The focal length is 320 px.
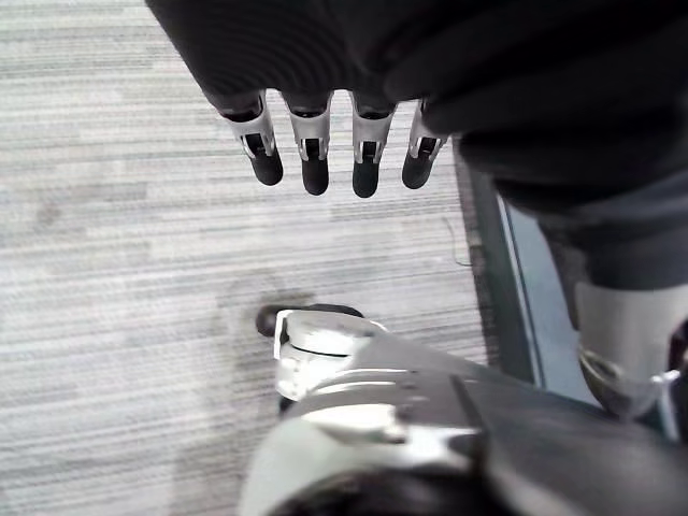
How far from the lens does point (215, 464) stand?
0.516 m

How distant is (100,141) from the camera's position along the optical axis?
1.781 ft

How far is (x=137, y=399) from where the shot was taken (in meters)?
0.513

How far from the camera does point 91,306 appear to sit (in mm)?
518

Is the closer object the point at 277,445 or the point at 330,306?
the point at 277,445

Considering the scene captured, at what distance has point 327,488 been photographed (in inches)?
4.84

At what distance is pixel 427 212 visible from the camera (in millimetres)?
611

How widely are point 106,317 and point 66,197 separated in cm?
20.7

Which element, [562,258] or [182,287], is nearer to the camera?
[562,258]

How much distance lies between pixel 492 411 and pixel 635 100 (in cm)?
11.5

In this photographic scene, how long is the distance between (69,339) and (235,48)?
0.625 m

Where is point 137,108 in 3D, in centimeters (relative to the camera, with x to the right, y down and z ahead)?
(-36.5, -26.9, 55.3)

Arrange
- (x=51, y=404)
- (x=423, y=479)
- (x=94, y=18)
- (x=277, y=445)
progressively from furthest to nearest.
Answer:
(x=94, y=18), (x=51, y=404), (x=277, y=445), (x=423, y=479)

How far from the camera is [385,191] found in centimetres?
59.9

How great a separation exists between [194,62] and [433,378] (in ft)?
0.507

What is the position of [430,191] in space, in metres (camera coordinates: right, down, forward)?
(0.144, -0.142, 0.614)

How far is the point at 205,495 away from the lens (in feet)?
1.666

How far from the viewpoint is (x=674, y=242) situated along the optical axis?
6.3 centimetres

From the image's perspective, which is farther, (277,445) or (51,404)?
(51,404)

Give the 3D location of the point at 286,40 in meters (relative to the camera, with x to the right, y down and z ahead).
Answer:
(-0.014, -0.047, 0.068)

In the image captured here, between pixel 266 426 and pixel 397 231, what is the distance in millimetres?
398

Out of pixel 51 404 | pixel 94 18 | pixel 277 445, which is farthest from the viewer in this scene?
pixel 94 18
